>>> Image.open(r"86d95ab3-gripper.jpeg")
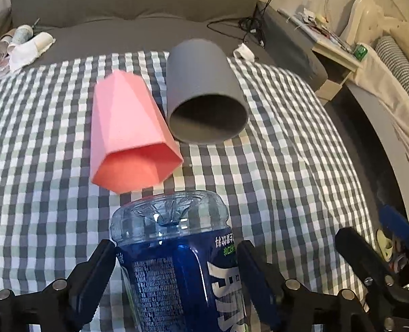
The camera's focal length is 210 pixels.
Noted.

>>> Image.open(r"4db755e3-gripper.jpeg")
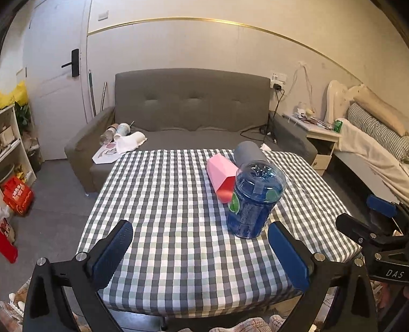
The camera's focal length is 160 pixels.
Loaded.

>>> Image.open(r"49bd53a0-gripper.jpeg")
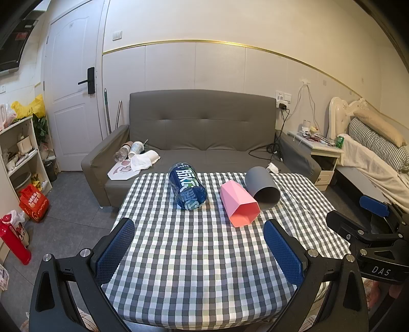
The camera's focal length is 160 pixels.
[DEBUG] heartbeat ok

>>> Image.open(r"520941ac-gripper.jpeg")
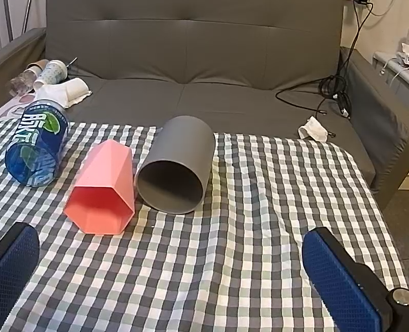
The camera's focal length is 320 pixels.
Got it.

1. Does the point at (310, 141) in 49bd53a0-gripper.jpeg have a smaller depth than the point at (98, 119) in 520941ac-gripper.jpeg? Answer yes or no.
No.
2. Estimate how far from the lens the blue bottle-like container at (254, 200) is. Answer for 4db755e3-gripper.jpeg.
194 mm.
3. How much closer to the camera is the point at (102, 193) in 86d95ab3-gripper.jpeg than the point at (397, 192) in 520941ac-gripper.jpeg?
989 mm.
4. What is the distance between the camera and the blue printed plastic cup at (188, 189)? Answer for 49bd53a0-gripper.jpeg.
312 mm.
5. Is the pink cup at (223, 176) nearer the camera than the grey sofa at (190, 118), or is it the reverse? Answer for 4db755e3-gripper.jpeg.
The pink cup.
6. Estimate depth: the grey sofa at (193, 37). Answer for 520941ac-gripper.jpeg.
1065 mm.
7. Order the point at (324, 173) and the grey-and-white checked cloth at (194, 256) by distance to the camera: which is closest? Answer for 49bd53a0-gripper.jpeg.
The grey-and-white checked cloth at (194, 256).
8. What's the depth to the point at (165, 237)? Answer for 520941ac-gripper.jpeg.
307 mm.
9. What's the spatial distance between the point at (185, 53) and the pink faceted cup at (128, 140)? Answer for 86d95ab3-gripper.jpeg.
116 mm.
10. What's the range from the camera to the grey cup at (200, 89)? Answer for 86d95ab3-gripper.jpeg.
152 mm.
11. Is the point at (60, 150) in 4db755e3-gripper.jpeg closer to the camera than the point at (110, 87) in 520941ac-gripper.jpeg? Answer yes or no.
No.
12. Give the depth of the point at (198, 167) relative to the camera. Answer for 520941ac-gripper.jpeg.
308 mm.
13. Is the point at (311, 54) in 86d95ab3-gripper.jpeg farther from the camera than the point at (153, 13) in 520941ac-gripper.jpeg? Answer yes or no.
No.
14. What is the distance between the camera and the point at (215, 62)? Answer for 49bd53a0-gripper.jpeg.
980 mm.
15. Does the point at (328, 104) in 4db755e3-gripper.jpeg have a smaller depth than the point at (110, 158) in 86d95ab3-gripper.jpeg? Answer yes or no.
No.
